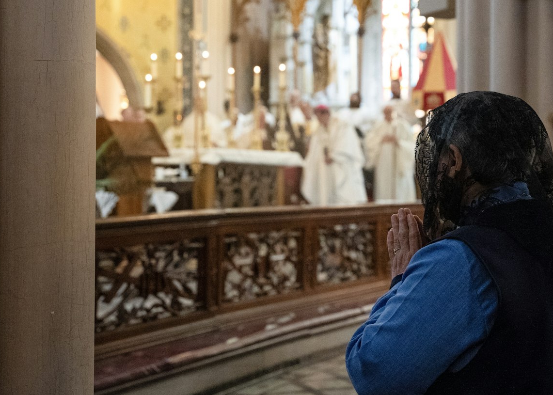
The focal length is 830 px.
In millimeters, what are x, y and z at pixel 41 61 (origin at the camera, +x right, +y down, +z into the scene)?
(-546, -316, 1943)

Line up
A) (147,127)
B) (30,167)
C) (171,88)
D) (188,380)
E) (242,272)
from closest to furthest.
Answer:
(30,167) → (188,380) → (242,272) → (147,127) → (171,88)

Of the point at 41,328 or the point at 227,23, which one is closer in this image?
the point at 41,328

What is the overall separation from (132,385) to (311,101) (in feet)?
33.0

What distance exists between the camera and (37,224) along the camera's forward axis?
196 cm

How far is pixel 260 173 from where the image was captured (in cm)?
885

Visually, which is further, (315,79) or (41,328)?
(315,79)

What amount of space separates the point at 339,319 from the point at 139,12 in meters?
8.89

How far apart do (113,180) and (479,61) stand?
3.48 m

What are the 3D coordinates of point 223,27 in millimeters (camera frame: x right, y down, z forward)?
(-854, -2742, 13346)

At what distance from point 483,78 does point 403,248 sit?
3255 mm

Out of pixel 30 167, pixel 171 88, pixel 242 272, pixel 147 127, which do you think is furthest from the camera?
pixel 171 88

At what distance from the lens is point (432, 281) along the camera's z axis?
1295mm

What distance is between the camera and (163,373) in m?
4.14

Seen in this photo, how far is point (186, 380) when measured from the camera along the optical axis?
4.30 metres

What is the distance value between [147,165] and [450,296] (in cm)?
591

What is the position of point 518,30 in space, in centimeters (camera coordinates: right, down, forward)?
(129, -89, 433)

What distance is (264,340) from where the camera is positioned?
4.83 meters

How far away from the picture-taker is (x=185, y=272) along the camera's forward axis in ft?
15.8

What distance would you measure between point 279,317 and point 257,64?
889cm

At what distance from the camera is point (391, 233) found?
1.57m

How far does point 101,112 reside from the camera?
13190 millimetres
